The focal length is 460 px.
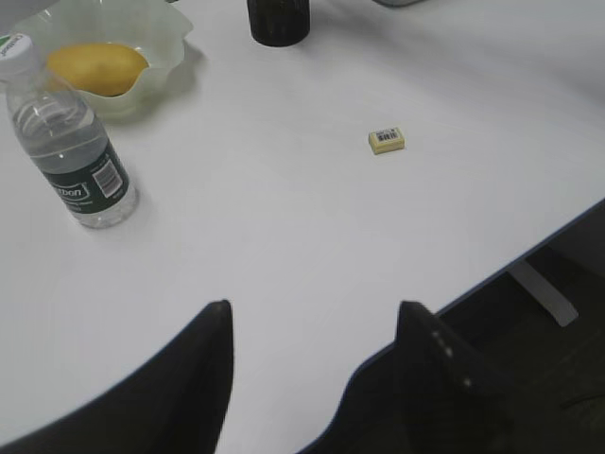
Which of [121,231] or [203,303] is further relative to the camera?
[121,231]

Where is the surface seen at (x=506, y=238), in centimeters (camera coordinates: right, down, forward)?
(17.6, 2.6, 40.4)

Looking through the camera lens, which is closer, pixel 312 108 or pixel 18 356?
pixel 18 356

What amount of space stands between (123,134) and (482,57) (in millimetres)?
426

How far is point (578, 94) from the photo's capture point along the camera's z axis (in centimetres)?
51.4

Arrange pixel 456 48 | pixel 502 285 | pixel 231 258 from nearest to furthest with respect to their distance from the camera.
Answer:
pixel 231 258, pixel 456 48, pixel 502 285

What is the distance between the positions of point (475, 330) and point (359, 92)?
734 mm

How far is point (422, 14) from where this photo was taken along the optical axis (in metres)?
0.626

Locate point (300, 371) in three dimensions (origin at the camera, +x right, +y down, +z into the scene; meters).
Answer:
(-0.002, 0.119, 0.341)

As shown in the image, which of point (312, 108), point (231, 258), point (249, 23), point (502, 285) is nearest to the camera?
point (231, 258)

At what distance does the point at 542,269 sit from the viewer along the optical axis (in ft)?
3.758

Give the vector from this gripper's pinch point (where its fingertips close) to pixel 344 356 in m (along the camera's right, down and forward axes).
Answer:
(0.028, 0.074, 0.227)

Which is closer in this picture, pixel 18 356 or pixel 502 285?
pixel 18 356

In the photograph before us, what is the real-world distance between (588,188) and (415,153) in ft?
0.520

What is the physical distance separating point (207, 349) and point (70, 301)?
0.341 meters

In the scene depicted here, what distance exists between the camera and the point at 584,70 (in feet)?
1.766

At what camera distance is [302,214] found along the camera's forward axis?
42.9 centimetres

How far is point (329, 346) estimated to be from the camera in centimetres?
35.2

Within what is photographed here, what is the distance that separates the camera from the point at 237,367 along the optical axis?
0.345 meters

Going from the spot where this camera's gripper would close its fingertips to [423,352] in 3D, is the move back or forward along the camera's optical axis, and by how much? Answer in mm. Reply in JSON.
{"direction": "back", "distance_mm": 26}

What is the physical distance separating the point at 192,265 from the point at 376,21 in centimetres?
41.8

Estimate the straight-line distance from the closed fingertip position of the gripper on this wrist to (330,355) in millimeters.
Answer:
240

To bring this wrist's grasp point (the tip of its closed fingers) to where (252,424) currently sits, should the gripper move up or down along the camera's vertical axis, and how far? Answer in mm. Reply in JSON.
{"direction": "down", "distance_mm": 112}

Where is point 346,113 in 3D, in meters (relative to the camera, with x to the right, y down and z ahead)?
(0.048, -0.104, 0.511)

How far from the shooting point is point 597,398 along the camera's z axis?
3.036 ft

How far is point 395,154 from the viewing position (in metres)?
0.470

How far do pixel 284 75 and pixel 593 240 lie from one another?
0.883 meters
